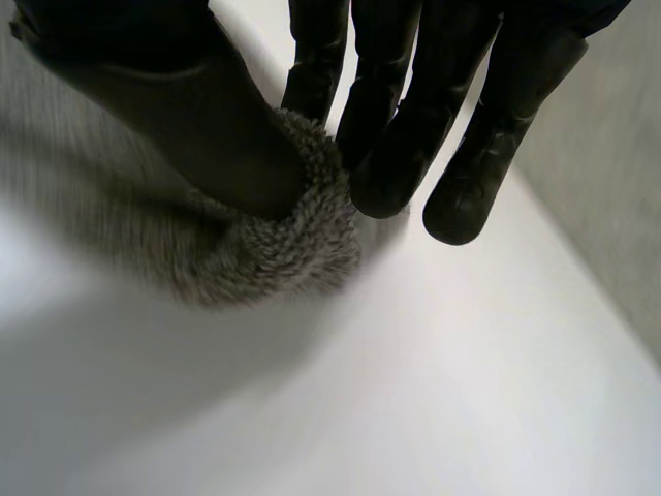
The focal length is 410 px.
Depth to the spot at (x=543, y=416), please. Round it. Answer in a sentence.
Answer: The distance from the camera to the spot at (x=543, y=416) is 32cm.
Depth to the spot at (x=596, y=282), please. Round it. Answer in a sentence.
Answer: The distance from the camera to the spot at (x=596, y=282) is 60cm.
Depth to the spot at (x=566, y=301), please. Round it. Answer in a sentence.
Answer: The distance from the camera to the spot at (x=566, y=301) is 48cm.
Depth to the spot at (x=507, y=336), please. Round it. Answer in a sentence.
Answer: The distance from the camera to the spot at (x=507, y=336) is 35cm.
Depth to the spot at (x=649, y=322), please. Round it. Answer in a sentence.
Answer: The distance from the camera to the spot at (x=649, y=322) is 57cm.
Depth to the spot at (x=589, y=117), please. Round it. Answer in a sentence.
Answer: The distance from the camera to the spot at (x=589, y=117) is 55cm.
depth from camera for the spot at (x=633, y=203)
Round it. Answer in a sentence.
Answer: The camera's distance to the spot at (x=633, y=203) comes out to 55cm.
Length of the straight line joining the spot at (x=596, y=282) and the spot at (x=649, y=322)? Round it. Answer in a sentence.
Answer: The estimated distance from the spot at (x=649, y=322) to the spot at (x=596, y=282) is 8cm.
